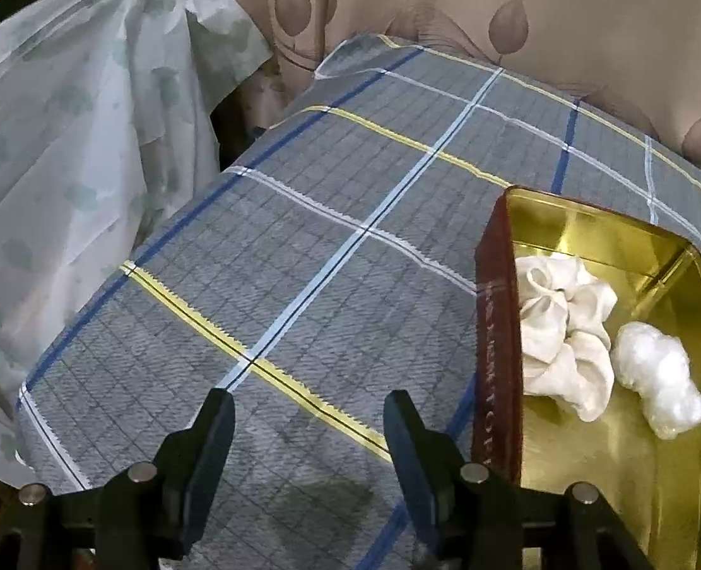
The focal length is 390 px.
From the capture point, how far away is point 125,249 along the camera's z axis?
55.7 cm

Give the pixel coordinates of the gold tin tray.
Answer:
(692, 490)

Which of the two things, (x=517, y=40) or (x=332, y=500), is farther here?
(x=517, y=40)

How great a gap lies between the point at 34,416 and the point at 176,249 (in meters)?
0.139

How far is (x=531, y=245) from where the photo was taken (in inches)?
9.28

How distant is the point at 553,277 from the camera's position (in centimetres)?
19.5

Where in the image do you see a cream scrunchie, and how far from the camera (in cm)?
[560, 338], 17.3 cm

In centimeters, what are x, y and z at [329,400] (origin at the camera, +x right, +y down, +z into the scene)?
(-1.0, 5.5, 17.9)

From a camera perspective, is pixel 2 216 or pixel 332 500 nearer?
pixel 332 500

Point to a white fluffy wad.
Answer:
(657, 377)

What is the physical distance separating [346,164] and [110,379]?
0.216 meters

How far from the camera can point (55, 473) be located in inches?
5.45

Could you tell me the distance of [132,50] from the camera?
1.496 ft

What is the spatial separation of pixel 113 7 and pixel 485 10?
534 mm

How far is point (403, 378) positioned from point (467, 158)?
19.8cm

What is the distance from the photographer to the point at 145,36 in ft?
1.522

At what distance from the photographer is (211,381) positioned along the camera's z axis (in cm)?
17.9

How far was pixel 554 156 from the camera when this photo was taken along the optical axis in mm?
310

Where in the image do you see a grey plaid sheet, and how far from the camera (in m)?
[301, 261], 0.225 m

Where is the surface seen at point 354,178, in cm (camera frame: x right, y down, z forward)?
(0.4, -7.6, 27.1)
